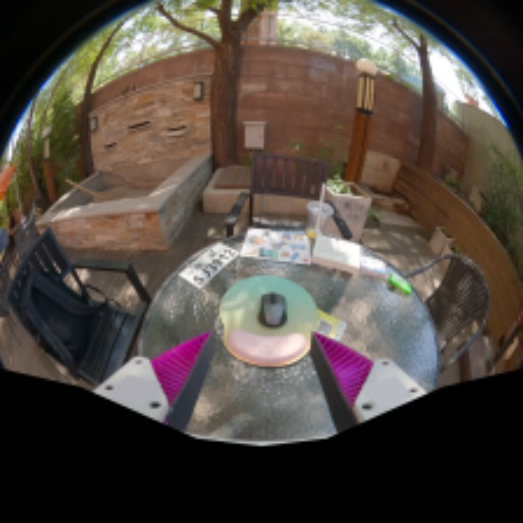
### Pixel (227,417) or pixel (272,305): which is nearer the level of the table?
pixel (227,417)

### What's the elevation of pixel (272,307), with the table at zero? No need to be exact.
0.04 metres

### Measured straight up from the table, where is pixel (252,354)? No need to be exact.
0.02 metres

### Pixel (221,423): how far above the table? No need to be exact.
0.00 metres

